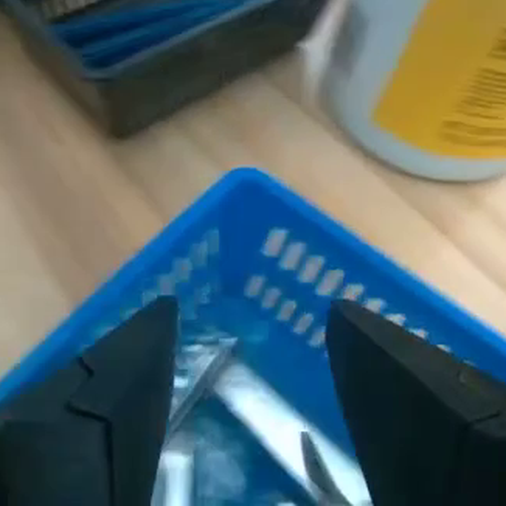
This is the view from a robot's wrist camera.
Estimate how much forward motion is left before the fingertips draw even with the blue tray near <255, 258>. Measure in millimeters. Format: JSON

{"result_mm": 58}

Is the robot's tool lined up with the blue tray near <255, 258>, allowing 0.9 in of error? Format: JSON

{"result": true}

